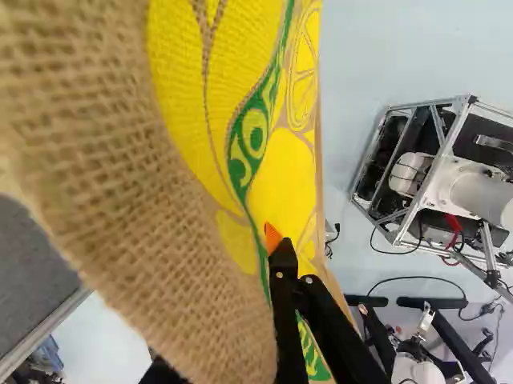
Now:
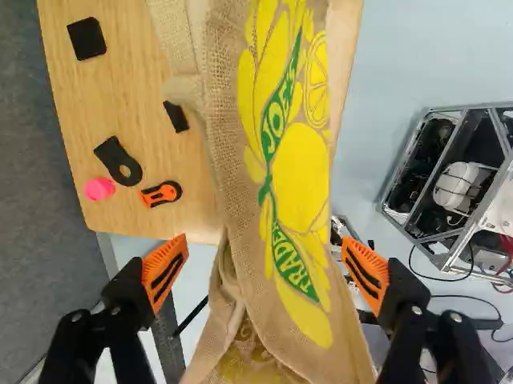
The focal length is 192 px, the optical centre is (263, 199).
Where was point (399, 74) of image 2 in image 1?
[363, 76]
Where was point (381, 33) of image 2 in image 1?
[346, 39]
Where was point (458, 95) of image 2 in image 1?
[417, 95]
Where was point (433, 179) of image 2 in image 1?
[389, 168]
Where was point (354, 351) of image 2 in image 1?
hidden
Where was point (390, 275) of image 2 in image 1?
moved
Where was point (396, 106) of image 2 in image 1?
[361, 105]
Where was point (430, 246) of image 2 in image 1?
[386, 225]
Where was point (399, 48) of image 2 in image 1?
[362, 52]
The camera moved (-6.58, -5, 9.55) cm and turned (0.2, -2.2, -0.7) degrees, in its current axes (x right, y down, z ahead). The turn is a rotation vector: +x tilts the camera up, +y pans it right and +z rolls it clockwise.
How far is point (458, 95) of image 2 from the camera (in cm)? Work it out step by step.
In image 1: (417, 95)
Lens distortion: too large to triangulate
Estimated depth ≈ 90.7 cm
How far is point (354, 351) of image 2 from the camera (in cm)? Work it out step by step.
In image 1: hidden, so can't triangulate
Estimated depth ≈ 18.8 cm
